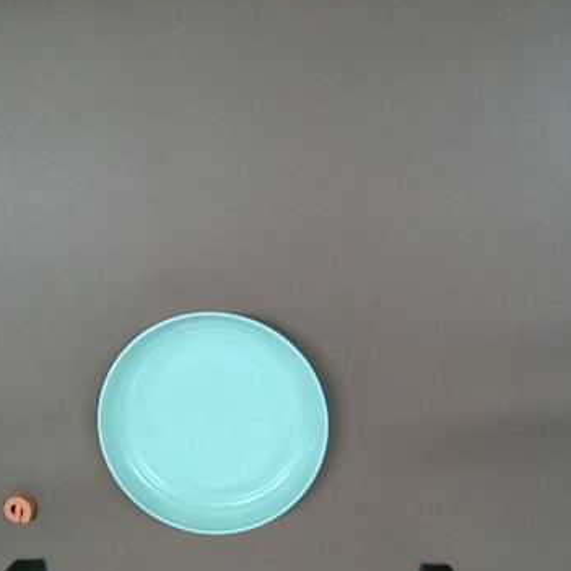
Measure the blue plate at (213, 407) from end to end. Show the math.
Real size ≈ 19.8 cm
Edge pixels: (98, 422), (327, 422)
Size in pixels = 327 − 98 = 229 px
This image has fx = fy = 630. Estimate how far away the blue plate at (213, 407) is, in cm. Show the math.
Distance from the camera = focal length × real size ÷ size in pixels = 630 × 19.8 ÷ 229 = 54.5 cm
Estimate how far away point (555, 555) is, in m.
0.57
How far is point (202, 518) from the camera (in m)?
0.56
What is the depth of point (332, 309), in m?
0.54
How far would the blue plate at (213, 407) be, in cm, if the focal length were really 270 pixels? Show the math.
Distance from the camera = focal length × real size ÷ size in pixels = 270 × 19.8 ÷ 229 = 23.3 cm
